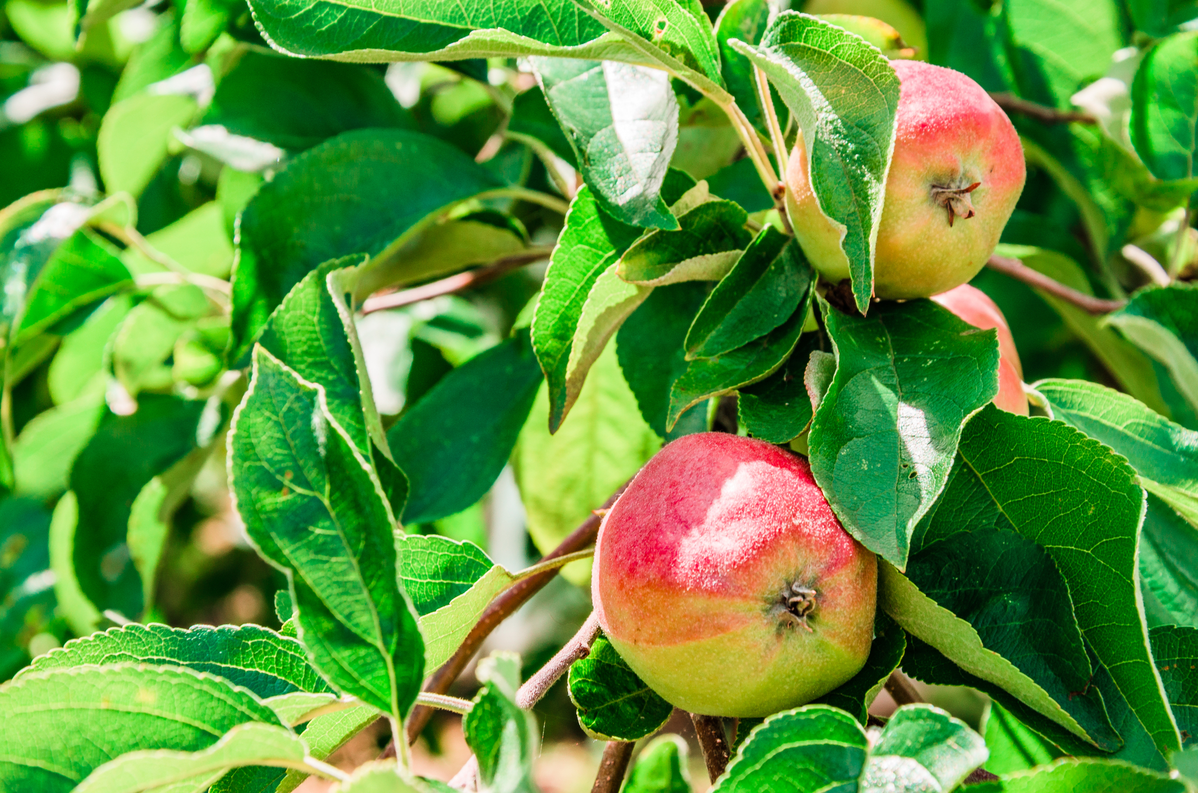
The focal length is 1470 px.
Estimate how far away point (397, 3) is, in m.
0.371
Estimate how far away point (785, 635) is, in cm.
33.6
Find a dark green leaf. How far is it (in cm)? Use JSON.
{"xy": [326, 538], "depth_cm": 33.4}
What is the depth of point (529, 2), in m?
0.380
